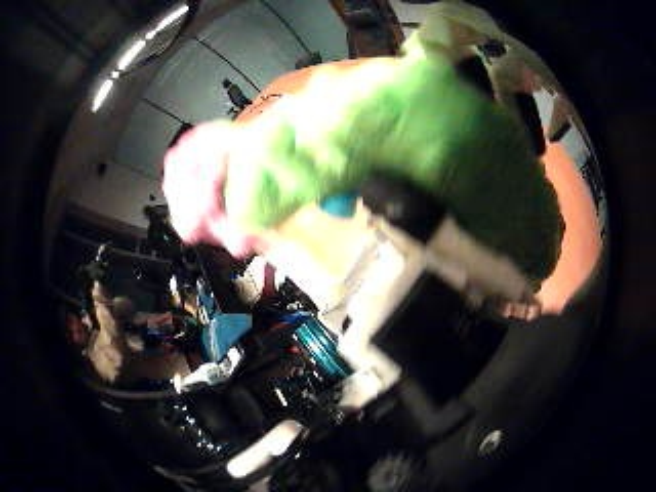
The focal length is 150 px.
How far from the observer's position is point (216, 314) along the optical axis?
54.9 cm

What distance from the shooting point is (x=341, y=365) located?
0.41 meters

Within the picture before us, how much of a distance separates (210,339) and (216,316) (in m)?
0.11

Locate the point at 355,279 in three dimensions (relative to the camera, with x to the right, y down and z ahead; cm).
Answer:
(6.6, 8.5, 33.0)

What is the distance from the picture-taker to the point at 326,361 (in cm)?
43.4

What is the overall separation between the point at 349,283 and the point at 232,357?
1.829 ft

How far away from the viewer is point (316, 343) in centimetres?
46.7

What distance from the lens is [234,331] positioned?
1.476 feet

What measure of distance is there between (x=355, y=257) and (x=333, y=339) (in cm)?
34.8

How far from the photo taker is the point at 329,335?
46.2cm

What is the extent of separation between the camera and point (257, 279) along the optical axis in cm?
118.0

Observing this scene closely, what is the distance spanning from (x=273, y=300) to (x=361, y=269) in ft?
3.22

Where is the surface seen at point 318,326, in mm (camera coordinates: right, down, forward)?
(-24, 293, 484)

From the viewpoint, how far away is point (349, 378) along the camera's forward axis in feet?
1.24

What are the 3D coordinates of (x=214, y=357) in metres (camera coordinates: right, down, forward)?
(-0.472, 0.493, 0.449)

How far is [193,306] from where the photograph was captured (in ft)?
2.15
